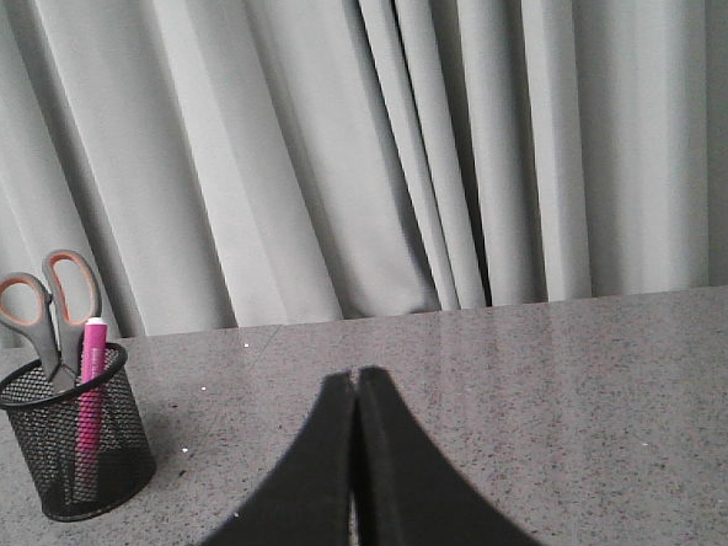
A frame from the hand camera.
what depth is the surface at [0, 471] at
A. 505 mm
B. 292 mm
A
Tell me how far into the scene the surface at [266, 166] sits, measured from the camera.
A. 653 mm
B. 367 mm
A
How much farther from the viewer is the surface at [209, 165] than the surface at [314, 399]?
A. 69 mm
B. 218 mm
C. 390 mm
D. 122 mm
D
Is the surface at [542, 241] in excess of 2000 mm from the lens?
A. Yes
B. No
B
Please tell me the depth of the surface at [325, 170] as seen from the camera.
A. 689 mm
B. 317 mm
A
